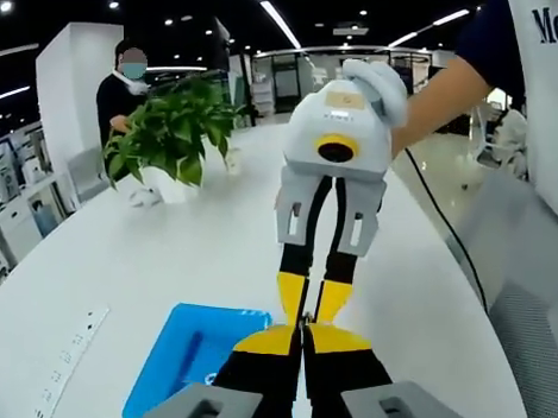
Going straight from the standing person at (126, 82) to the surface at (279, 55) covers two hundred twenty-three inches.
The distance between the lens and the standing person at (126, 82) is forty-five inches.
The range from the camera to the container at (179, 347) is ten inches.
Comparing the surface at (331, 276) and the potted plant at (170, 134), the more distant object is the potted plant at (170, 134).
The distance between the camera and the surface at (220, 164) comes out to thirty-nine inches.
Of the surface at (138, 184) and the surface at (370, 147), nearest the camera position is the surface at (370, 147).
distance from the potted plant at (170, 134) to the container at (179, 347) is roughly eighteen inches
Measured in 3D, the distance from the surface at (331, 276) to the surface at (220, 164) is thirty-five inches.
